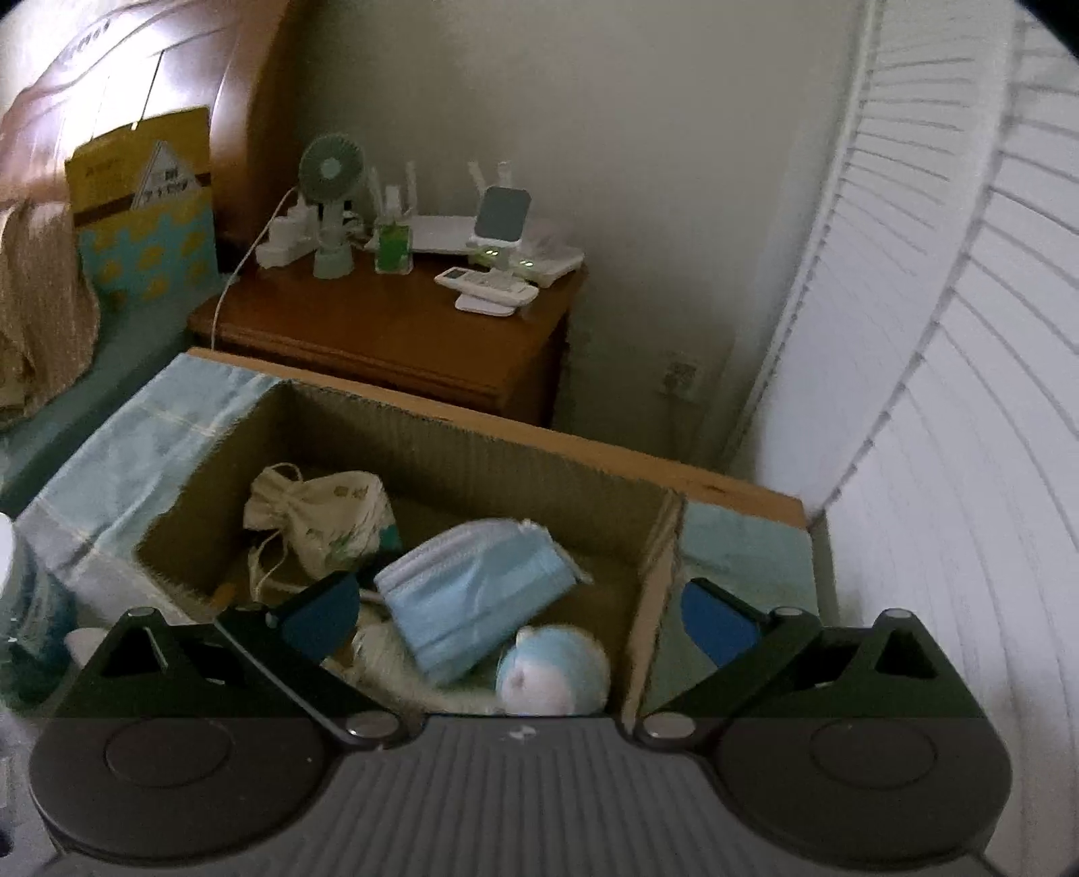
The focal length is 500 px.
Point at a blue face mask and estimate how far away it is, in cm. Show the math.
Position in the image: (458, 595)
Opposite edges: (403, 637), (546, 530)
Span in the image = √((546 − 403)² + (637 − 530)²) = 179 px
Real span ≈ 8.3 cm
Depth = focal length × real span ÷ span in the image = 500 × 8.3 ÷ 179 = 23.2 cm
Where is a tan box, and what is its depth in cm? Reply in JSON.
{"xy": [447, 464], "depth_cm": 26.0}
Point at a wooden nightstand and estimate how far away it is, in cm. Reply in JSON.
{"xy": [369, 327], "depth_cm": 54.9}
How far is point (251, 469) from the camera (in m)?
0.243
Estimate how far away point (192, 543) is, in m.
0.205
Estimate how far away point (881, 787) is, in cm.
3.7
